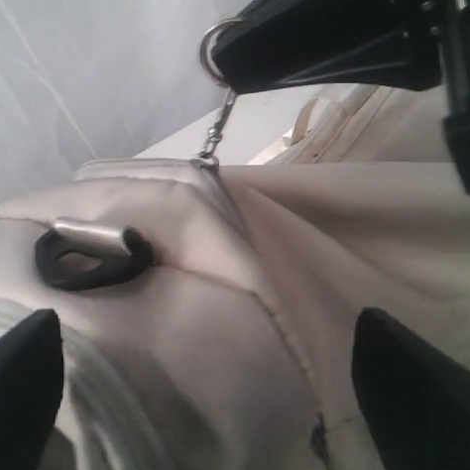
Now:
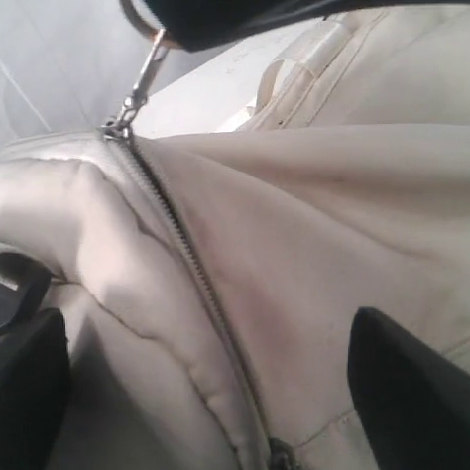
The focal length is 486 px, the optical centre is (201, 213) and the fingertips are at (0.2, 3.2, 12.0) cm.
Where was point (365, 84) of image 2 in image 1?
[394, 123]
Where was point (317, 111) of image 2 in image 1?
[351, 145]
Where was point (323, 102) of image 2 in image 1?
[357, 137]
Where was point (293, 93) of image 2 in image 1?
[329, 128]
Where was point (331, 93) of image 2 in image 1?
[364, 130]
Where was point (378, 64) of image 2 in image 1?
[408, 105]
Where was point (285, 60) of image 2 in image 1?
[320, 99]
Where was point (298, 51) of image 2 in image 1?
[334, 91]
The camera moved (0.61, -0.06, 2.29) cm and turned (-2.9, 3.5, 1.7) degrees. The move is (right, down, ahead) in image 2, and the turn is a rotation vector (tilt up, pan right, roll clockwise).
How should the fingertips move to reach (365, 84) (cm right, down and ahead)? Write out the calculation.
Match in image 1: (394, 123)
Lens distortion: small
Without the rotation = (394, 123) rotated by (2.9, -3.5, -1.7) degrees = (359, 94)
Shift in y = 94 − 84 = 10 px
Pixels from centre = 94 − 213 = -119 px
Depth = (focal length × move down − pixels from centre × move ahead) / shift = (486 × (-0.06) − (-119) × 2.29) / 10 = (-29.16 − (-272.51)) / 10 = 243.35 / 10 = 24.3 cm
Right of the camera ≈ 8.1 cm
Down from the camera ≈ -6.4 cm
Offset = (right, down, depth) − fingertips = (8.1, -6.4, 24.3) − (0.2, 3.2, 12.0) = (7.9, -9.6, 12.3) cm
If I closed now, would that point be between the fingertips? no
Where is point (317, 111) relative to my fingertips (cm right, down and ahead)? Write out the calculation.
Match in image 1: (351, 145)
Lens distortion: small
Without the rotation = (351, 145) rotated by (2.9, -3.5, -1.7) degrees = (318, 117)
Shift in y = 117 − 111 = 6 px, too small to triangulate
Depth ≈ 26.5 cm
Right of the camera = (x − centre x) × depth / focal length = (317 − 201) × 26.5 / 486 = 6.3 cm
Down from the camera = (y − centre y) × depth / focal length = (111 − 213) × 26.5 / 486 = -5.6 cm
Offset = (right, down, depth) − fingertips = (6.3, -5.6, 26.5) − (0.2, 3.2, 12.0) = (6.1, -8.8, 14.5) cm
If I closed now, would that point be between the fingertips? no
